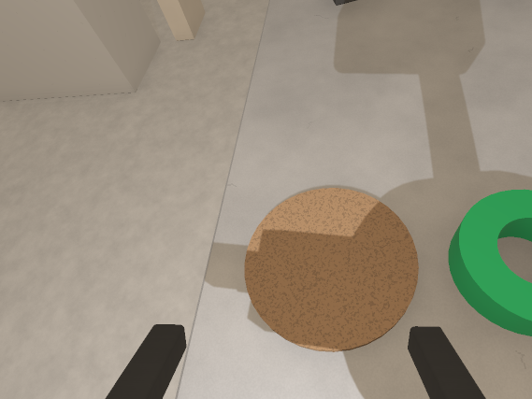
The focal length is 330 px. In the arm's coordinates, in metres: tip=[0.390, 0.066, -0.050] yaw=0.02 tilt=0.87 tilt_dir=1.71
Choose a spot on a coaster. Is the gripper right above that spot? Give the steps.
Coaster: pixel (331, 269)
Where the gripper would land, going straight down: (308, 350)
Gap right in the image ≈ 0.013 m
Gap up in the image ≈ 0.036 m
Image right, in the arm's axes = (cos(yaw), sin(yaw)) = (cos(0.02), sin(0.02)) = (1.000, 0.020)
Image up, in the arm's axes = (-sin(yaw), cos(yaw)) = (-0.020, 1.000)
Move = gap right * image right + gap up * image up = 0.013 * (1.000, 0.020) + 0.036 * (-0.020, 1.000) = (0.012, 0.036) m
Goal = tip + move = (0.390, 0.066) + (0.012, 0.036) = (0.402, 0.102) m
Length of the move = sqrt(0.012^2 + 0.036^2) = 0.038 m
Lined up (within 0.02 m)? 0.038 >= 0.02, so no
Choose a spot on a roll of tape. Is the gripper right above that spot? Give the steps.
Roll of tape: pixel (512, 293)
Where the gripper would land, going straight down: (308, 350)
Gap right in the image ≈ 0.085 m
Gap up in the image ≈ 0.016 m
Image right, in the arm's axes = (cos(yaw), sin(yaw)) = (cos(0.02), sin(0.02)) = (1.000, 0.020)
Image up, in the arm's axes = (-sin(yaw), cos(yaw)) = (-0.020, 1.000)
Move = gap right * image right + gap up * image up = 0.085 * (1.000, 0.020) + 0.016 * (-0.020, 1.000) = (0.085, 0.018) m
Goal = tip + move = (0.390, 0.066) + (0.085, 0.018) = (0.475, 0.084) m
Length of the move = sqrt(0.085^2 + 0.018^2) = 0.087 m
Lined up (within 0.02 m)? 0.087 >= 0.02, so no
